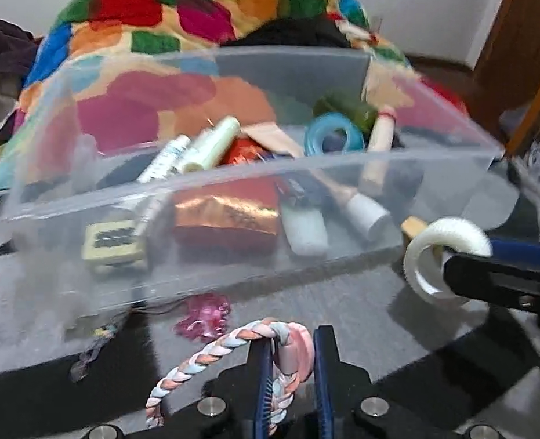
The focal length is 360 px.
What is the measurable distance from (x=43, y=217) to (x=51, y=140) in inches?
3.24

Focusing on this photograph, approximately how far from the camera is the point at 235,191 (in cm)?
13.6

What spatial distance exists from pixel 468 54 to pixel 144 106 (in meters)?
2.589

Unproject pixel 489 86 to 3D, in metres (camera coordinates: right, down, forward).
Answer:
(1.431, -0.922, 1.933)

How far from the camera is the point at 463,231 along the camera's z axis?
0.441 feet

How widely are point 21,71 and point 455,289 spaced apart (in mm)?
891

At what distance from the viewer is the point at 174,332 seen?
6.21 inches

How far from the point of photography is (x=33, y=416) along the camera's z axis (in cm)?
11.6

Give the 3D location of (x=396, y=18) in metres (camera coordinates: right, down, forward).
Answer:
(0.716, -1.207, 1.772)

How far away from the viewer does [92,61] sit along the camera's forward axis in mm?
525

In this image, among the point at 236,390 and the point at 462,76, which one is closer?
the point at 236,390

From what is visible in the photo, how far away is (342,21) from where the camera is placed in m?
0.776

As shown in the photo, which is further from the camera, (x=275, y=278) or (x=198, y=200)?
(x=275, y=278)

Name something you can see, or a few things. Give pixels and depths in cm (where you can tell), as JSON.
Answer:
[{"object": "pink sparkly trinket", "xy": [205, 318], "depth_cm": 16.2}, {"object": "clear plastic bin", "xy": [237, 164]}]

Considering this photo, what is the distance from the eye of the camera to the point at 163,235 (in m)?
0.139

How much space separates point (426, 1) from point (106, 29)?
6.264ft

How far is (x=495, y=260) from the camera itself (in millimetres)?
119

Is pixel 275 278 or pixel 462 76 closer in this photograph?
pixel 275 278
